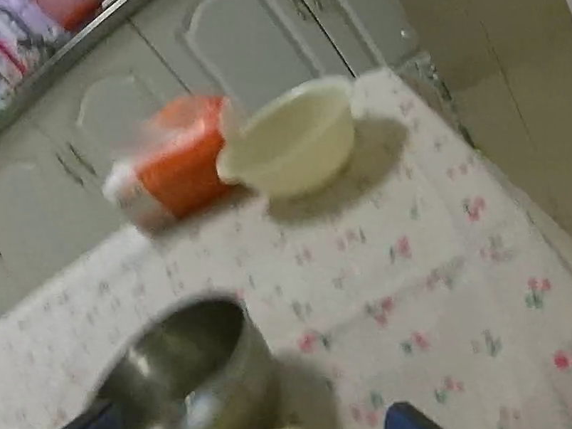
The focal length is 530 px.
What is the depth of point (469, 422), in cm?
16.2
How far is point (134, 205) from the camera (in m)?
0.42
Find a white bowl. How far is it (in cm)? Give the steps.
Position in the image: (302, 161)
Endpoints: (240, 182), (350, 109)
Size in the image = √((350 - 240)² + (182 - 109)²) = 132 px
Physical size ≈ 8.4 cm
Distance = focal length × physical size / size in the image = 530 × 8.4 / 132 = 33.7 cm
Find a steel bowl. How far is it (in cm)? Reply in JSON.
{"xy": [208, 341], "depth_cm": 20.8}
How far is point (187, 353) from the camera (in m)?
0.21
